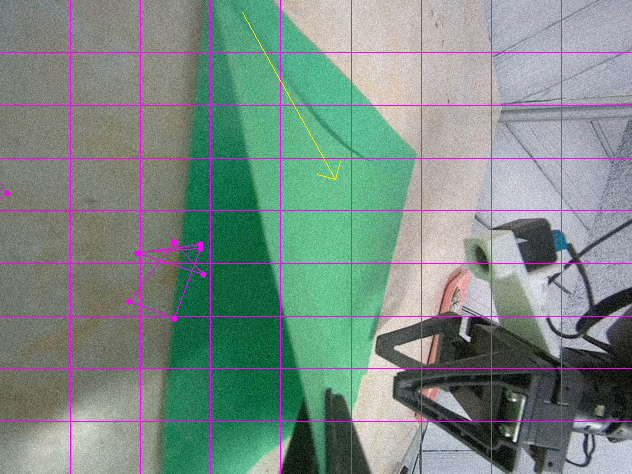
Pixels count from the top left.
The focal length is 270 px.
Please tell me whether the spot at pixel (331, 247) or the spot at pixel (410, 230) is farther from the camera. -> the spot at pixel (410, 230)
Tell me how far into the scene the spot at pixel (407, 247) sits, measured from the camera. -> That's 0.266 metres.
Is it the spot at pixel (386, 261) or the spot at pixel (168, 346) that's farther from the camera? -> The spot at pixel (386, 261), I'd say.
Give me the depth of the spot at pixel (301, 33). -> Somewhere near 0.099 metres.
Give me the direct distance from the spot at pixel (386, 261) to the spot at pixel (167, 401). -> Just about 0.177 metres.
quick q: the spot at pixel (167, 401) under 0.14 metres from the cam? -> yes
